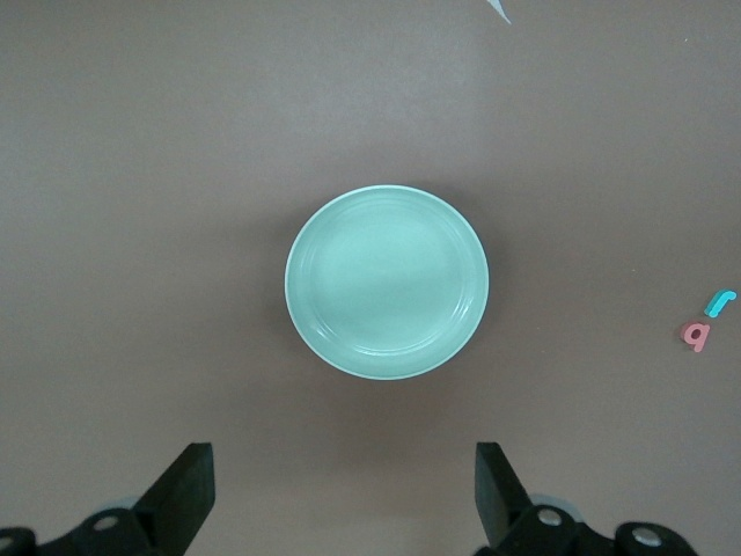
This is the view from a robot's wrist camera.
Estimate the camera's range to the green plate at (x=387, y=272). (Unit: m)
Around 0.452 metres.
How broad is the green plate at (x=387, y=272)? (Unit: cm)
Around 19.7 centimetres.
